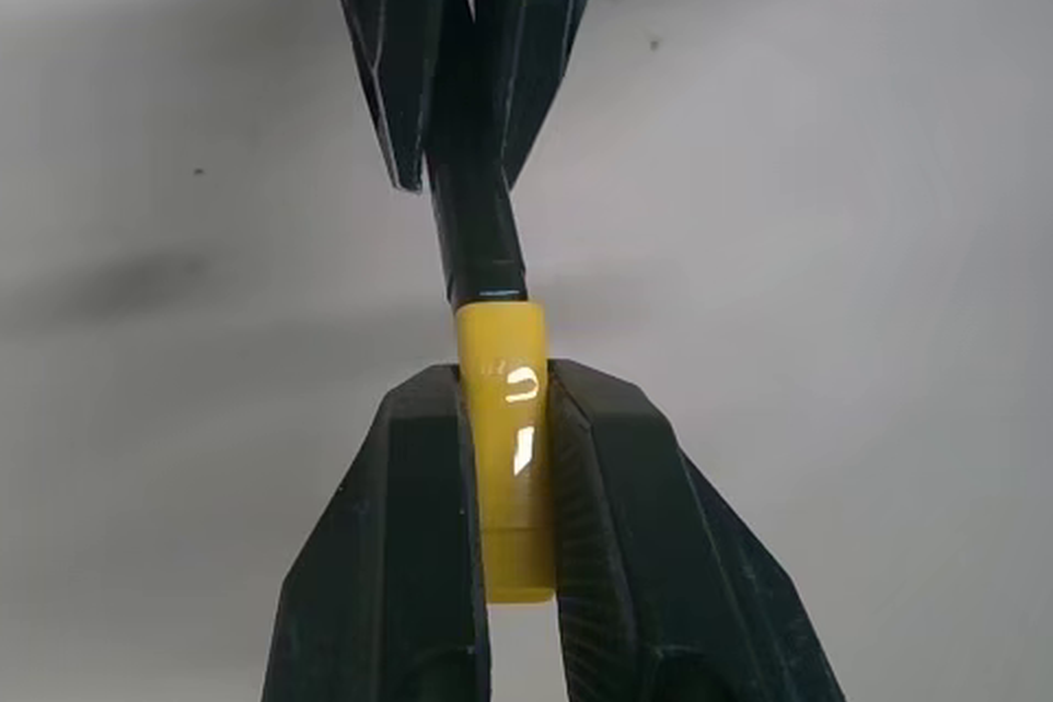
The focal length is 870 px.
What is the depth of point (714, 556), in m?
0.066
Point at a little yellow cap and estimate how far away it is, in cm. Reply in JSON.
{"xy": [506, 431], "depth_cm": 9.0}
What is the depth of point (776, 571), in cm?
6.6
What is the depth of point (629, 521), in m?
0.068
